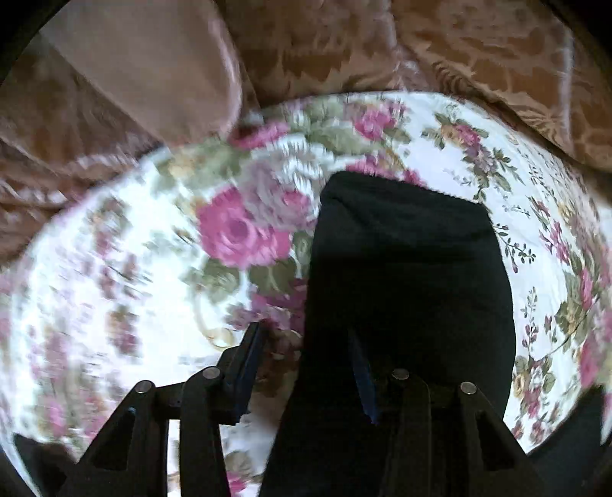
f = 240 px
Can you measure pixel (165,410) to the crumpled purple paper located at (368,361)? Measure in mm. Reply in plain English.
This photo doesn't show any crumpled purple paper.
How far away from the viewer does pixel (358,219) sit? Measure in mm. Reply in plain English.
Relative to the camera, pixel (358,219) sits at a depth of 136 mm.
